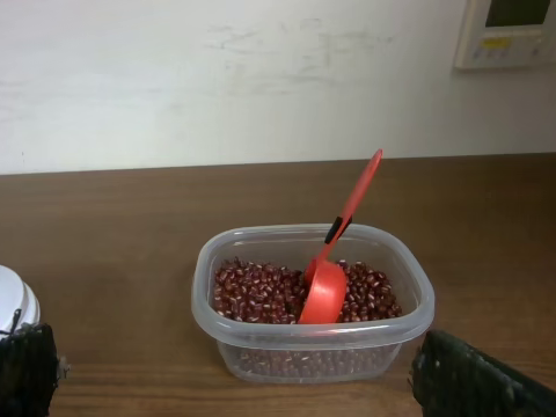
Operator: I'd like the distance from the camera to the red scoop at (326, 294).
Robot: 26.8 centimetres
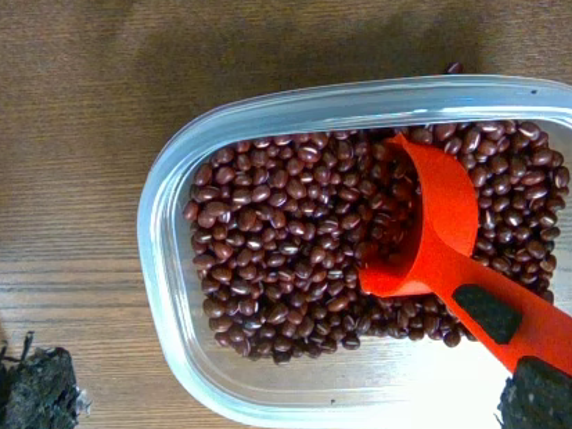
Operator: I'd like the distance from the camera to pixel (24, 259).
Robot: 23.1 centimetres
